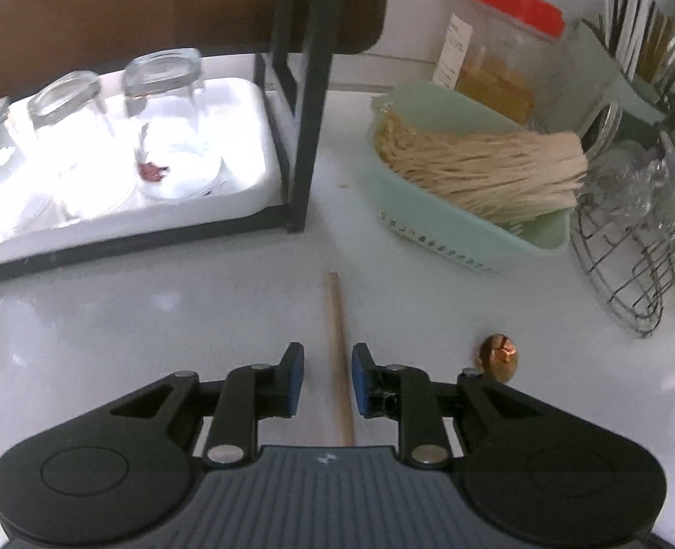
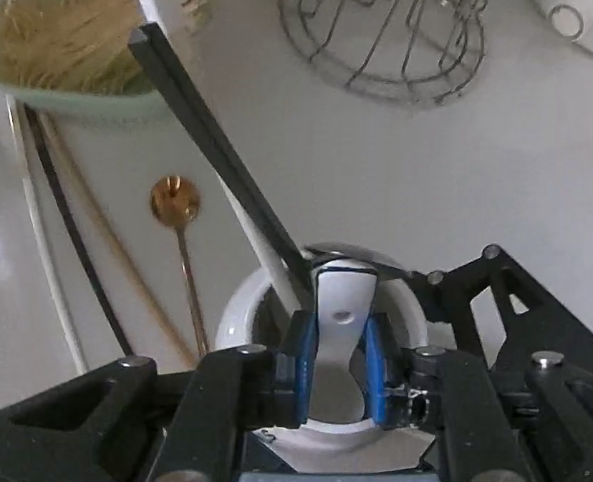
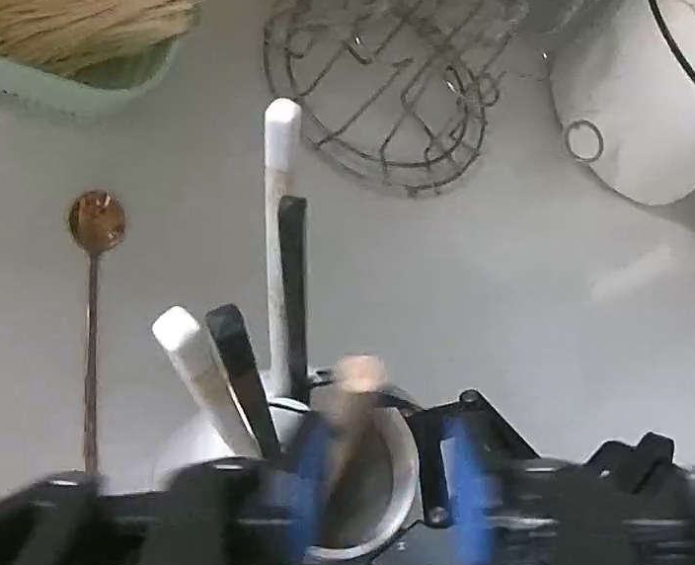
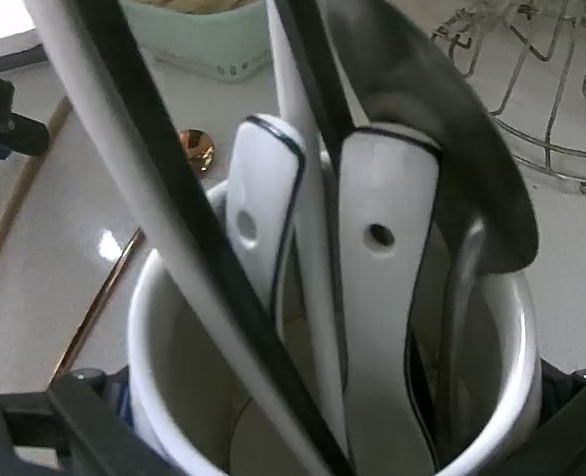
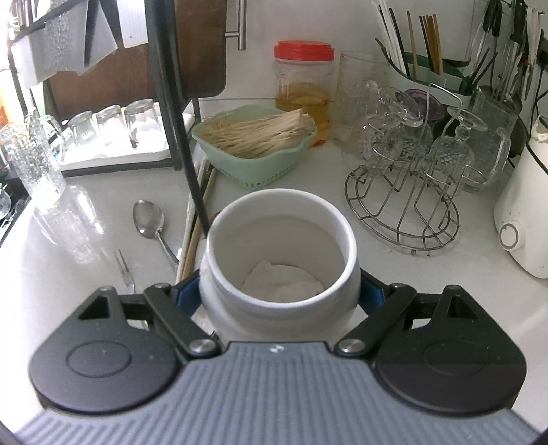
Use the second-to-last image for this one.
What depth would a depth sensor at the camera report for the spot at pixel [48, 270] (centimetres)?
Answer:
24.8
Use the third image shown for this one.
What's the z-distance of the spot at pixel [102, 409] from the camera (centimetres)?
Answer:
35.3
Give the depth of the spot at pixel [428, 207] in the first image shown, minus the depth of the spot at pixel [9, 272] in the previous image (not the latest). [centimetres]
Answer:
-7.3
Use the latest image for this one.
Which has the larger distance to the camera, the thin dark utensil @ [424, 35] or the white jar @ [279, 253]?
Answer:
thin dark utensil
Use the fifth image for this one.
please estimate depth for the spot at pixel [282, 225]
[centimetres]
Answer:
13.1
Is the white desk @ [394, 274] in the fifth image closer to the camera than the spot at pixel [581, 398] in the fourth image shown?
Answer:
Nope
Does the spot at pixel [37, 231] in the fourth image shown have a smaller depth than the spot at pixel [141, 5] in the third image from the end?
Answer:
Yep
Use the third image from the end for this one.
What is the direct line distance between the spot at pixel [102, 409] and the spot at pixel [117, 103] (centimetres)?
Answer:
15.4
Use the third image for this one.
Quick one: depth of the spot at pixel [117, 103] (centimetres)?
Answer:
35.5
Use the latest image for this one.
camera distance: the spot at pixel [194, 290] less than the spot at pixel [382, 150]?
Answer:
Yep
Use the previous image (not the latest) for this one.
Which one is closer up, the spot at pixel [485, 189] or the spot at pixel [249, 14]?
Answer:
spot at pixel [485, 189]
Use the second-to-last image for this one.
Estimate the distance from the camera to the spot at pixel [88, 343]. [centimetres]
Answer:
22.5
